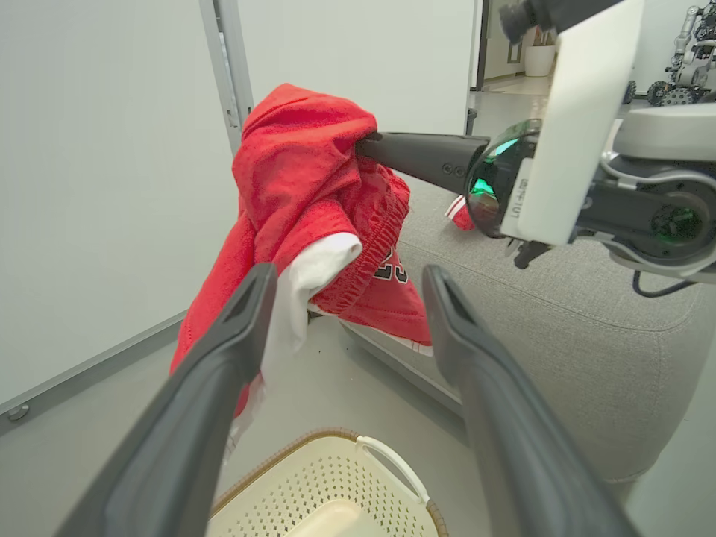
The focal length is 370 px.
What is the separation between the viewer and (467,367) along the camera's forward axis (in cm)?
8.2

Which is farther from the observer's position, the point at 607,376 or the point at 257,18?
the point at 257,18

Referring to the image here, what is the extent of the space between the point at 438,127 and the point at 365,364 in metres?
0.975

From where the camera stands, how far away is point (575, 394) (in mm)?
439

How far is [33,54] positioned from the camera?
51.2 cm

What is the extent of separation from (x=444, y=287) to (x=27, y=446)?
3.015 feet

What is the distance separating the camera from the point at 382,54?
1049 mm

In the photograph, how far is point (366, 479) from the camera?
51.0 centimetres

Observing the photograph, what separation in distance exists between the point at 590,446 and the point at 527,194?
451mm

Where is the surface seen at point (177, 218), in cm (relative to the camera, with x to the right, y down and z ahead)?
(-39.6, -11.0, 77.9)

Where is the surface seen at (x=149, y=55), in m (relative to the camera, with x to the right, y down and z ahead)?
(-0.385, -0.395, 0.633)

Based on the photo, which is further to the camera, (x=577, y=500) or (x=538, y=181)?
(x=538, y=181)

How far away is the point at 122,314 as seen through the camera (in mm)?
758

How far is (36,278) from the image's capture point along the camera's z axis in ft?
2.028

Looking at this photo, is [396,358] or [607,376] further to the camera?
[396,358]

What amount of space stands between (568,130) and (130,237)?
800 mm

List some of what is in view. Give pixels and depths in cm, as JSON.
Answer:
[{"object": "clothing", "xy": [308, 187], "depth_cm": 18.2}]

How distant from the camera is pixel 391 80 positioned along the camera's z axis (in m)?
1.116
